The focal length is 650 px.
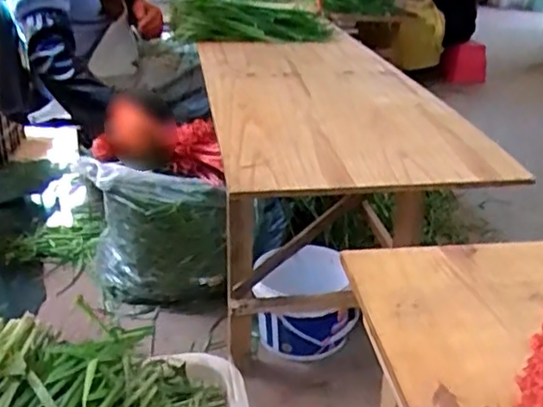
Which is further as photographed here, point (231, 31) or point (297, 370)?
point (231, 31)

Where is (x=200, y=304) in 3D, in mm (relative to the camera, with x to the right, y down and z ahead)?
(-181, 260, 1672)

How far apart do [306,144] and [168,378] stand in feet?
1.332

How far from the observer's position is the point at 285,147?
104.6 centimetres

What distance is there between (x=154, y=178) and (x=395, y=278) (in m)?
0.977

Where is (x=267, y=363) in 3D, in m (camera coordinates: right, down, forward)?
(-0.010, 0.372, 1.510)

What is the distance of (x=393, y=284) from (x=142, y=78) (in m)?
1.468

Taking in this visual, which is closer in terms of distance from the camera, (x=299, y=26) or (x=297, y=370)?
(x=297, y=370)

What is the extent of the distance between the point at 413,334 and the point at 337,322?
2.869 feet

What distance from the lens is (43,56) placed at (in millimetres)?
1680

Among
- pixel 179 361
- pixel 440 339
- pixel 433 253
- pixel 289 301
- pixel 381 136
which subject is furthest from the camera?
pixel 289 301

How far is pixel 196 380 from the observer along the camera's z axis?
91.2cm

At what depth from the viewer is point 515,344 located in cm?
57.7

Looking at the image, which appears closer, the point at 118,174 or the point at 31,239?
the point at 118,174

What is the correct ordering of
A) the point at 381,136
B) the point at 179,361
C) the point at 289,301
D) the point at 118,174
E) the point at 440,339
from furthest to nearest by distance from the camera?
1. the point at 118,174
2. the point at 289,301
3. the point at 381,136
4. the point at 179,361
5. the point at 440,339

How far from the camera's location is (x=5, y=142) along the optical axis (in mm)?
2488

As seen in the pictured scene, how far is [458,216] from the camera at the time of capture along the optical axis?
2.297 m

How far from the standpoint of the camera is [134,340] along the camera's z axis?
712 mm

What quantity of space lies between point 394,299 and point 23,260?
1.498 meters

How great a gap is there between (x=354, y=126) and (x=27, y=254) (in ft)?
3.929

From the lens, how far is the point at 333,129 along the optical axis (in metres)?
1.025

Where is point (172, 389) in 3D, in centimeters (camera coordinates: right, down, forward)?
(-13.6, 25.5, 89.9)

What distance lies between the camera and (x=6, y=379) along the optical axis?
653 millimetres
